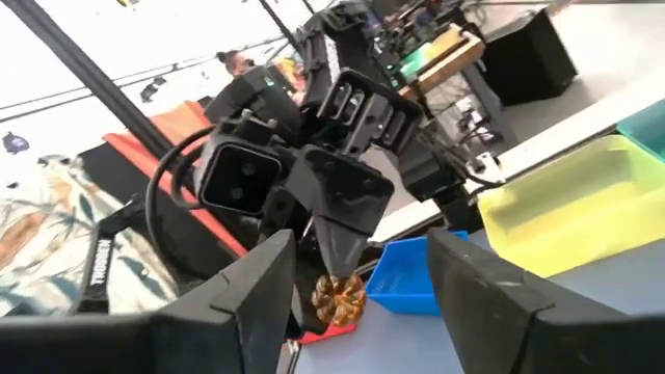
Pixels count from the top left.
In this picture, how far from the camera is the spot at pixel (x=513, y=192)? (in centimeters) -> 48.9
How much distance separates the camera from the spot at pixel (x=559, y=267)? (in centimeters) -> 38.8
quick q: the spot at pixel (x=435, y=196) under 23 centimetres from the cam? (Y/N) -> N.
Please tell me the depth of the spot at pixel (x=375, y=90) as seen from the camera. (in centimeters) -> 19.2
What is the distance between the camera and the spot at pixel (x=59, y=272)? (in centimeters) -> 158.4
please estimate depth for the spot at pixel (x=71, y=100)
(in centimeters) -> 263.3
How long would a straight line from the spot at pixel (x=513, y=192) to the spot at pixel (x=71, y=100) be? (in centimeters) -> 322.9
